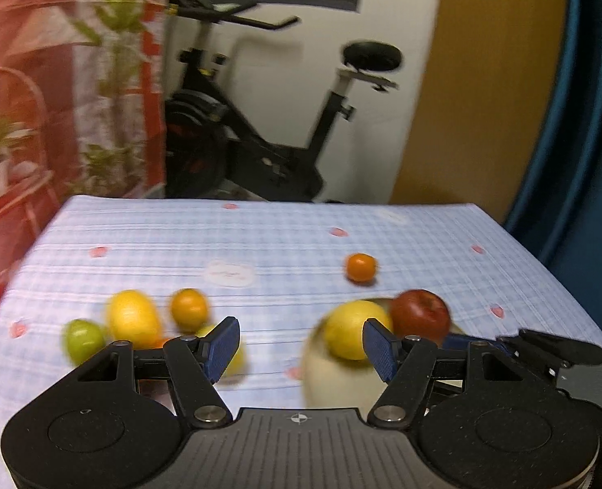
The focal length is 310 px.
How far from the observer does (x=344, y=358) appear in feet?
0.766

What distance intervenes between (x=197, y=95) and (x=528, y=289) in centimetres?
109.4

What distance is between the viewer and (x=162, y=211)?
1.330ft

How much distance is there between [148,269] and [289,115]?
100.0cm

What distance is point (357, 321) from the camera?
8.89 inches

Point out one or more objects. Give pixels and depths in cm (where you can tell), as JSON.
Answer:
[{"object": "exercise bike", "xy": [265, 139]}, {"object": "lemon", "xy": [133, 316], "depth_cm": 20.3}, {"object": "orange", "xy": [189, 308], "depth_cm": 23.6}, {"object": "blue curtain", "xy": [583, 139]}, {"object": "green fruit", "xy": [83, 339], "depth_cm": 18.4}]

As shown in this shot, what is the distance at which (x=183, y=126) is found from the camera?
39.48 inches

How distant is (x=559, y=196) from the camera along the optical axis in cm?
47.7

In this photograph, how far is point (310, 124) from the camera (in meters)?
1.148

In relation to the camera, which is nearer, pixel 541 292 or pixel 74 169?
pixel 541 292

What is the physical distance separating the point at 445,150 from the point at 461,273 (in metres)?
0.324

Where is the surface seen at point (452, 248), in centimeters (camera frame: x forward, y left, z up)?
(43.0, -23.2, -0.6)

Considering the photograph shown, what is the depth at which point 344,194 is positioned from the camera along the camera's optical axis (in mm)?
1272

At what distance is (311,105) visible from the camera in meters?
1.111

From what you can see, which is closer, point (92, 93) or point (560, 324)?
point (560, 324)

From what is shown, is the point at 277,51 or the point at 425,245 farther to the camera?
the point at 277,51

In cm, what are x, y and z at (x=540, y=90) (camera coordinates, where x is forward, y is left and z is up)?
(43.8, -51.0, 33.5)

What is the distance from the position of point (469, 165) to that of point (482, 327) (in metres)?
0.417
